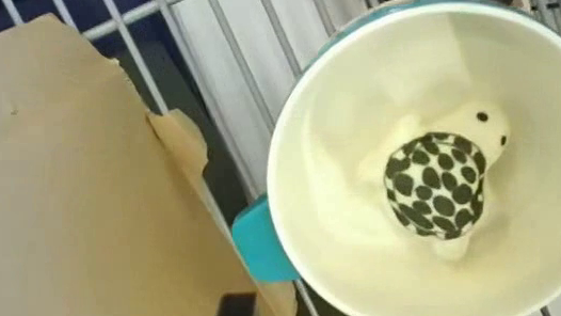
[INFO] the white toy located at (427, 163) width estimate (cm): 5.3
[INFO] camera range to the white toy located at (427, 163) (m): 0.323
